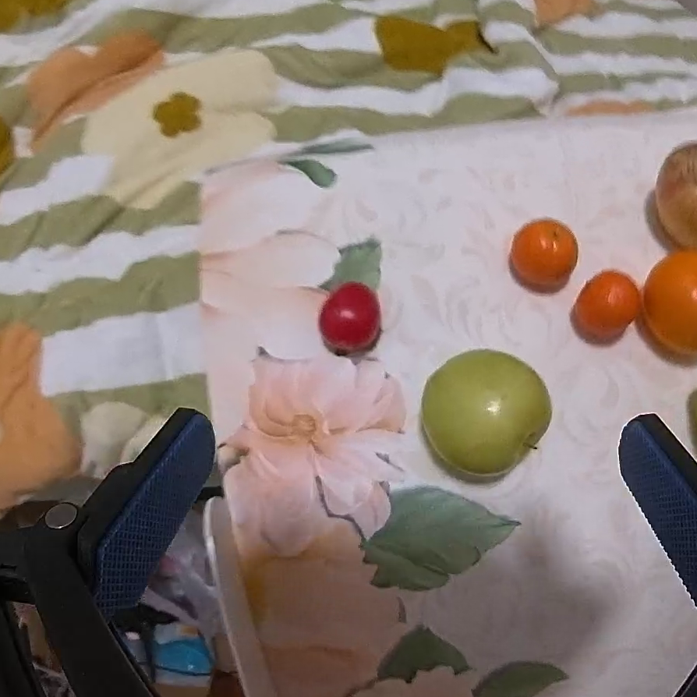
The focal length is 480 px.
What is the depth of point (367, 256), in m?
0.269
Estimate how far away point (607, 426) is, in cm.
22.6
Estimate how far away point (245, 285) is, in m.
0.251
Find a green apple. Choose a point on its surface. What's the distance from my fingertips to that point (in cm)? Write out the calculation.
Where the fingertips would meet: pixel (419, 403), depth ≈ 13.1 cm
Green apple: pixel (487, 410), depth ≈ 18.2 cm
Ahead = object depth - fingertip depth = 18.2 - 13.1 = 5.1 cm
Right of the fingertips ≈ 2.7 cm
Down from the fingertips ≈ 1.7 cm
Straight-line distance = √(ahead² + right² + down²) = √(5.1² + 2.7² + 1.7²) = 6.0 cm
